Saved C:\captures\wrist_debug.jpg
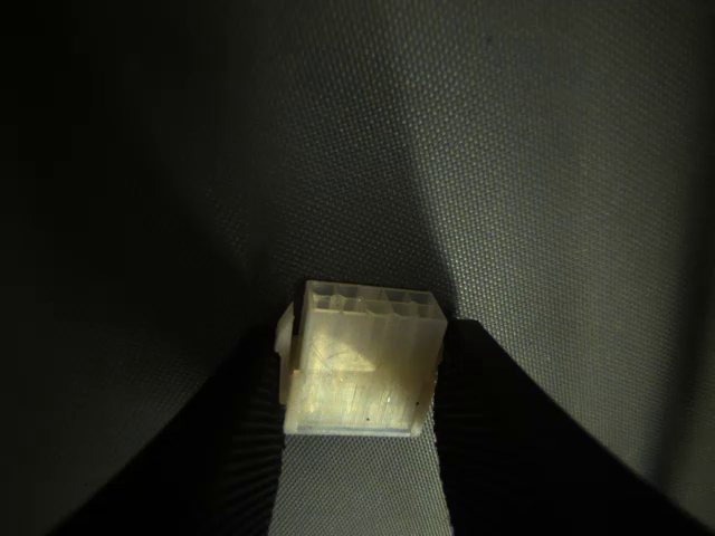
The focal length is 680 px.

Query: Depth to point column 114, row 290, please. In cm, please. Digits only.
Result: 12.4
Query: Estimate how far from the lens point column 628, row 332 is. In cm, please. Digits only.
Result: 14.1
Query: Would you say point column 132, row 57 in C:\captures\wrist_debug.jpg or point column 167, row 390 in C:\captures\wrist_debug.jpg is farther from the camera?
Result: point column 167, row 390 in C:\captures\wrist_debug.jpg
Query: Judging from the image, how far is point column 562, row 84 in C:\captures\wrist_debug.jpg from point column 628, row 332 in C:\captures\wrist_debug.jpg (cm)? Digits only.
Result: 5.5
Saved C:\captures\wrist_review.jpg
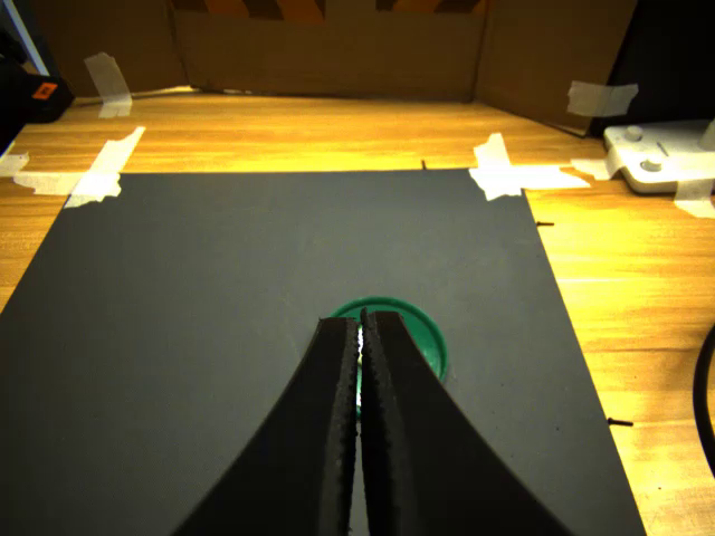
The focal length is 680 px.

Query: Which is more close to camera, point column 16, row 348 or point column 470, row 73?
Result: point column 16, row 348
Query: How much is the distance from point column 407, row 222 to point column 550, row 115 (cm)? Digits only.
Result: 15.2
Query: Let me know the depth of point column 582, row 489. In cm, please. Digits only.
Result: 30.8
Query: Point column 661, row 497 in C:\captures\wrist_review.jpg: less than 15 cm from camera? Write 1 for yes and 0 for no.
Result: 0
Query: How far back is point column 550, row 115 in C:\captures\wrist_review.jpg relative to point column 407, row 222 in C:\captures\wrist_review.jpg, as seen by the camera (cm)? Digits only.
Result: 6.9
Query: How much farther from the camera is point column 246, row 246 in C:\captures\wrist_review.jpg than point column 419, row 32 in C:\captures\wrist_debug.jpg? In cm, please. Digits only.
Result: 30.5
